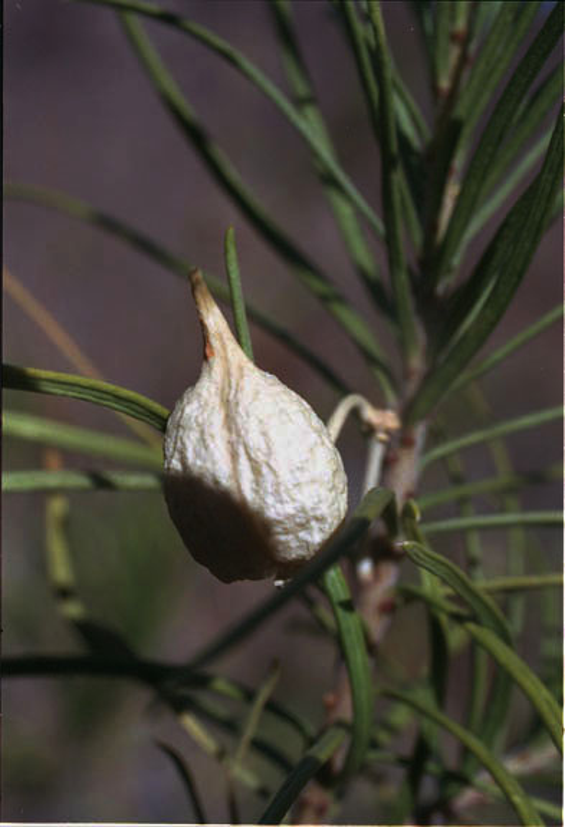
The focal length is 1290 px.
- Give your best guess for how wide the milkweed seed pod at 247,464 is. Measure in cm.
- approx. 2.6 centimetres
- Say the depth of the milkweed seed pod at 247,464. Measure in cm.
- approx. 19.5 centimetres
